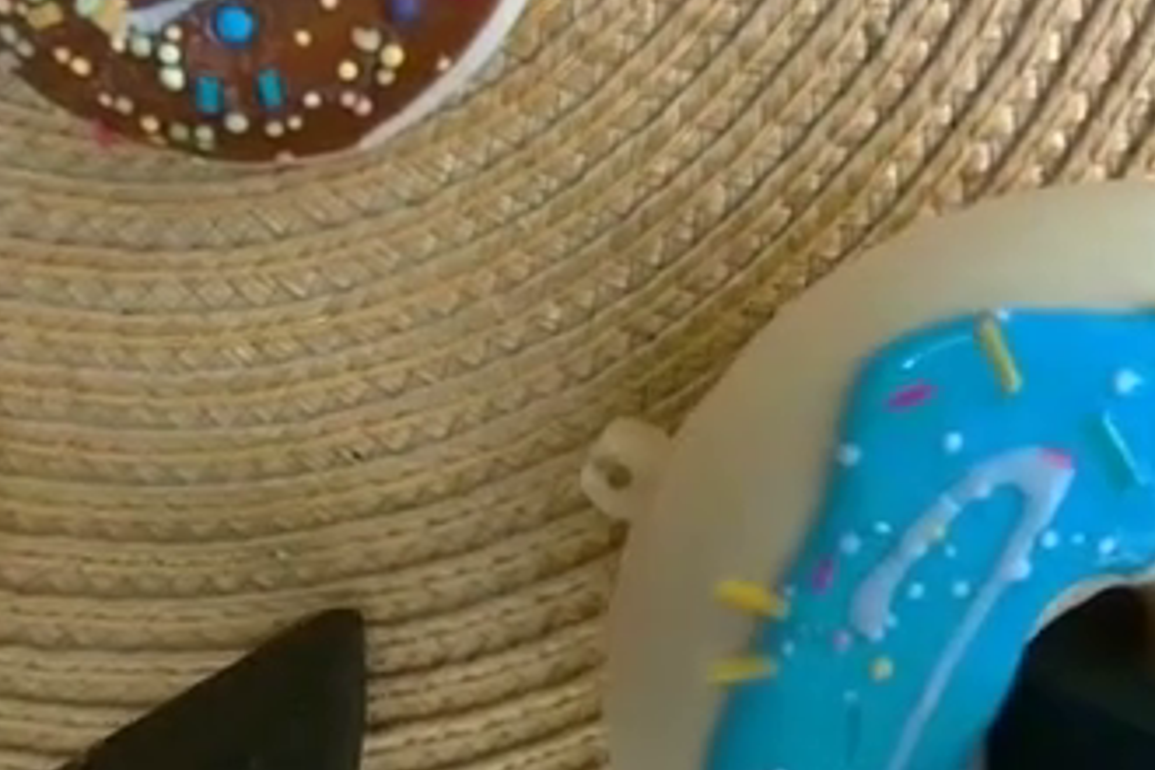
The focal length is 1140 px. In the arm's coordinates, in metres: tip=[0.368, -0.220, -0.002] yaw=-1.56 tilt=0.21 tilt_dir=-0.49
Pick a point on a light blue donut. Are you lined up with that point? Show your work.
Light blue donut: pixel (1076, 446)
Spot straight below the gripper: (688, 674)
Error right in the picture ~ 0.021 m
Error up in the picture ~ 0.027 m
Picture right, in the arm's axes = (cos(yaw), sin(yaw)) = (cos(-1.56), sin(-1.56)) = (0.011, -1.000)
Picture up, in the arm's axes = (-sin(yaw), cos(yaw)) = (1.000, 0.011)
Move = error right * picture right + error up * picture up = 0.021 * (0.011, -1.000) + 0.027 * (1.000, 0.011) = (0.027, -0.021) m
New position = tip + move = (0.368, -0.220) + (0.027, -0.021) = (0.395, -0.241) m
Length of the move = sqrt(0.027**2 + (-0.021)**2) = 0.034 m
Lined up (within 0.02 m)? 0.034 >= 0.02, so no
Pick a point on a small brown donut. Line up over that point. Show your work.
Small brown donut: pixel (250, 5)
Spot straight below the gripper: (688, 674)
Error right in the picture ~ -0.035 m
Error up in the picture ~ 0.056 m
Picture right, in the arm's axes = (cos(yaw), sin(yaw)) = (cos(-1.56), sin(-1.56)) = (0.011, -1.000)
Picture up, in the arm's axes = (-sin(yaw), cos(yaw)) = (1.000, 0.011)
Move = error right * picture right + error up * picture up = -0.035 * (0.011, -1.000) + 0.056 * (1.000, 0.011) = (0.056, 0.036) m
New position = tip + move = (0.368, -0.220) + (0.056, 0.036) = (0.424, -0.184) m
Length of the move = sqrt(0.056**2 + 0.036**2) = 0.067 m
Already lined up (within 0.02 m)? 0.067 >= 0.02, so no
